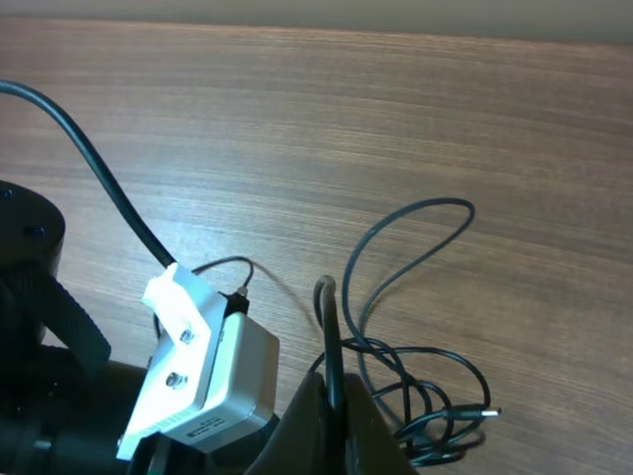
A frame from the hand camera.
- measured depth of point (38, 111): 61 centimeters
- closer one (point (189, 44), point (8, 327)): point (8, 327)
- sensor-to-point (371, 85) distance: 49 centimeters
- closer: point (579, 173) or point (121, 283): point (579, 173)
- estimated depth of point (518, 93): 44 centimeters
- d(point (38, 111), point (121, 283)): 31 centimeters
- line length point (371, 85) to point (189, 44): 26 centimeters
